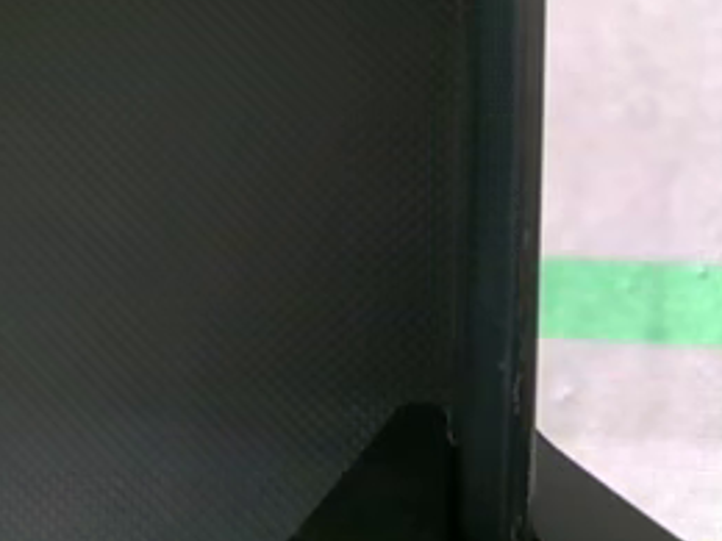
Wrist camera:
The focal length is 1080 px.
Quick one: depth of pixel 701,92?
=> 25.1 centimetres
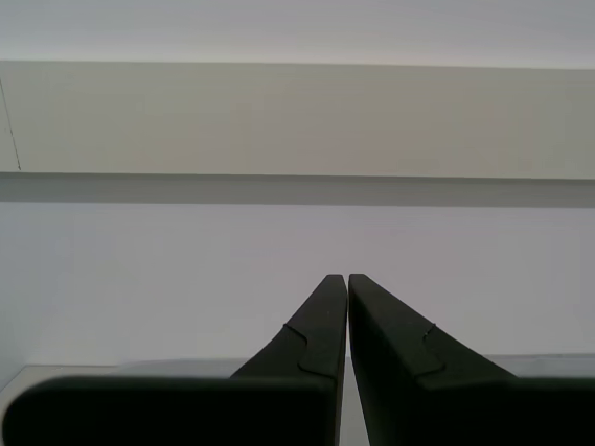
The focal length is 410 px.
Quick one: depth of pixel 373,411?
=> 7.8 centimetres
